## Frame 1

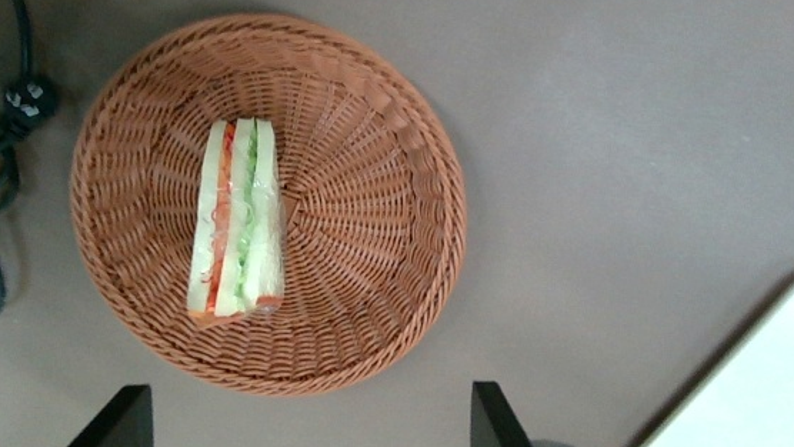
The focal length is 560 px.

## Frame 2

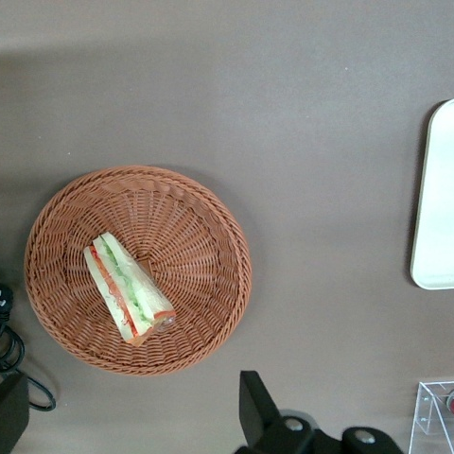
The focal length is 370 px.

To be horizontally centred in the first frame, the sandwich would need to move right.
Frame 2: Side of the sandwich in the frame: left.
